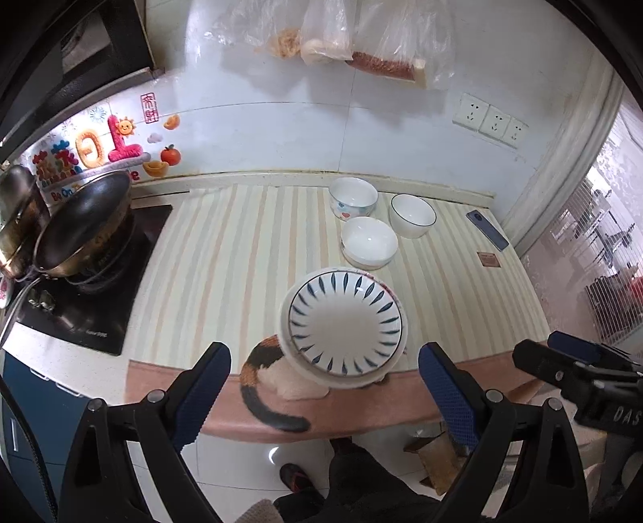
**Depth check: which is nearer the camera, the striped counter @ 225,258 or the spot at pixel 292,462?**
Comparing the striped counter @ 225,258 and the spot at pixel 292,462, the smaller distance from the camera belongs to the striped counter @ 225,258.

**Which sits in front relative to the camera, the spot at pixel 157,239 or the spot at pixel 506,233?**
Between the spot at pixel 157,239 and the spot at pixel 506,233, the one closer to the camera is the spot at pixel 157,239.

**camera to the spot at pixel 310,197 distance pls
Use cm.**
The spot at pixel 310,197 appears at a camera distance of 58.9 centimetres.

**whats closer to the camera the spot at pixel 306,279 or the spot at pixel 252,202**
Of the two, the spot at pixel 306,279 and the spot at pixel 252,202, the one nearest the camera is the spot at pixel 306,279.

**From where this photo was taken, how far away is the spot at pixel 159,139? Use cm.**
The camera is separated from the spot at pixel 159,139 by 44.2 centimetres.

